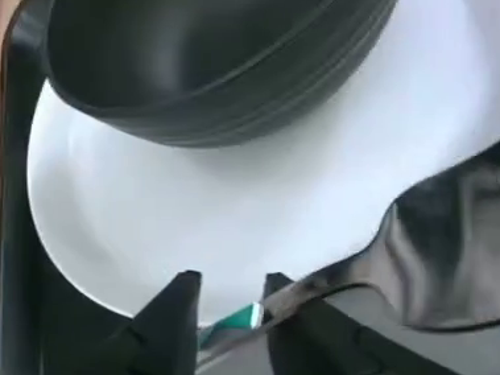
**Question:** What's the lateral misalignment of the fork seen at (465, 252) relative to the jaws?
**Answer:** 0.046 metres right

